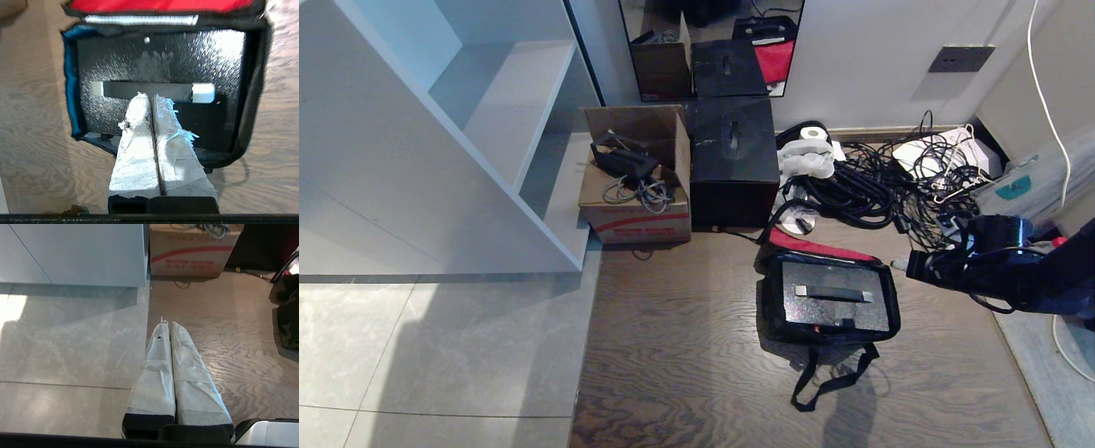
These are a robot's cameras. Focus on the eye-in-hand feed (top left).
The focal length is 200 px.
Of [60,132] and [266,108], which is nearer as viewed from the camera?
[266,108]

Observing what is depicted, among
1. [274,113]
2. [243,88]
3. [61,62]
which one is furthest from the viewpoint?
[61,62]

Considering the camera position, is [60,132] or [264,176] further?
[60,132]

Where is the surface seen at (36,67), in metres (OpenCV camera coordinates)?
(-0.329, -0.131, 0.558)

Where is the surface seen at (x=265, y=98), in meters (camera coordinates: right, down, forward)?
(0.216, -0.026, 0.392)

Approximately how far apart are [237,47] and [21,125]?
65.5cm

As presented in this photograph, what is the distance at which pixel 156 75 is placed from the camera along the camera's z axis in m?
0.302

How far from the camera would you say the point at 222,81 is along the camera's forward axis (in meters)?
0.278

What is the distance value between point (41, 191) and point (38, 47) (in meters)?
0.471

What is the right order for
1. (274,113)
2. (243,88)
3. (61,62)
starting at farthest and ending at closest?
1. (61,62)
2. (274,113)
3. (243,88)

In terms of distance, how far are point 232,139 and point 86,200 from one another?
1.610 feet

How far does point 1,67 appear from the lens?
1.994 ft

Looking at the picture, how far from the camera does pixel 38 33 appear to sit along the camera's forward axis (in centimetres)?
53.3

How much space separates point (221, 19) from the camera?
0.261 m

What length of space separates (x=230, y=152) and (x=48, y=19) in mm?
538

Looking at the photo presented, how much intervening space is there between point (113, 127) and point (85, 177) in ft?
1.037

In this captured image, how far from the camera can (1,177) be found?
0.718 m

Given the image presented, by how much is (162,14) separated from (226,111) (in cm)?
16.1

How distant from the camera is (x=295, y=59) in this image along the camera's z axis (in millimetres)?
368

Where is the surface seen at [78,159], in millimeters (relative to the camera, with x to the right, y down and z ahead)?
(-208, 139, 572)

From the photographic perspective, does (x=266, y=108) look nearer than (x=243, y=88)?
No

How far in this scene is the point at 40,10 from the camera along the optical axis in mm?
517

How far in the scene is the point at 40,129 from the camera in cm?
59.9
